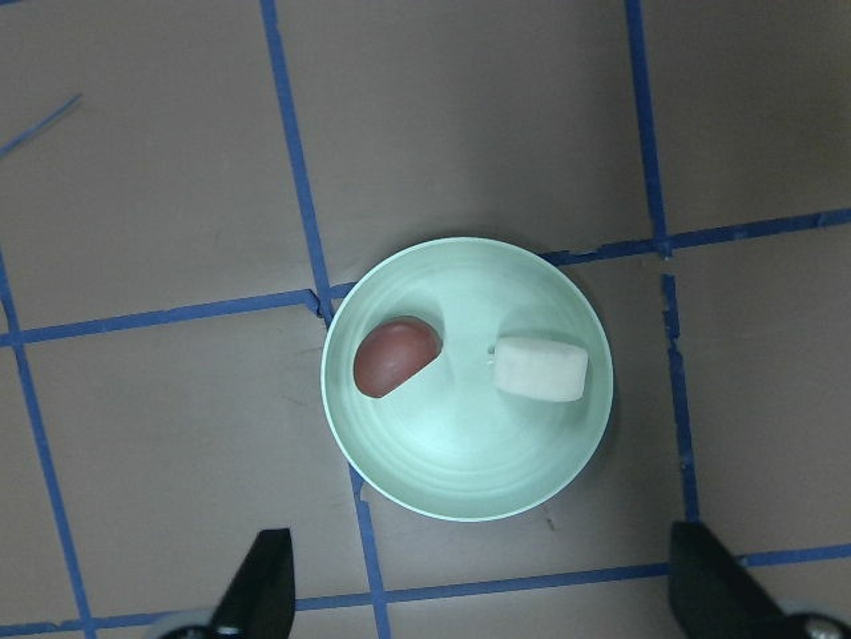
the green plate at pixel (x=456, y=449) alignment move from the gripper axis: 0.006 m to the right, 0.069 m down.
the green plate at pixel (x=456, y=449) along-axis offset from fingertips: 0.288 m.
